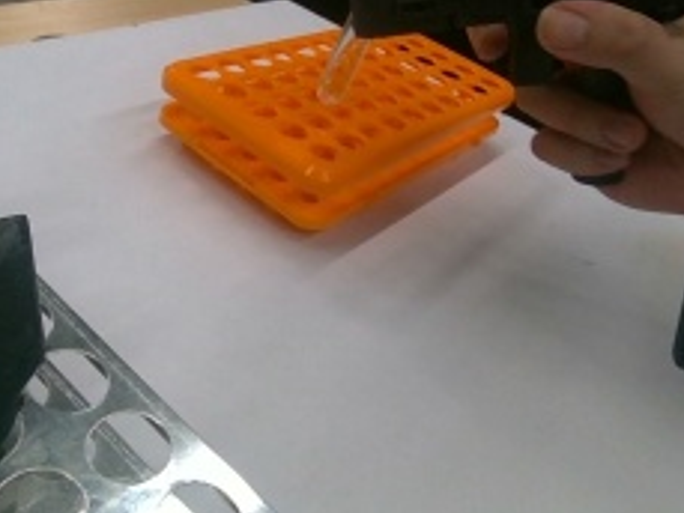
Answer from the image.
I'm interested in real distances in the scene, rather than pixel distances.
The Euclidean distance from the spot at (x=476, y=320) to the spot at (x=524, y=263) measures 2.8 inches.
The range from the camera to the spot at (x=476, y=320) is 13.3 inches.
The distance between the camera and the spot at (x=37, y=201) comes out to 12.0 inches.
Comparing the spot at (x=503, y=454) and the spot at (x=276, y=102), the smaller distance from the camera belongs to the spot at (x=503, y=454).
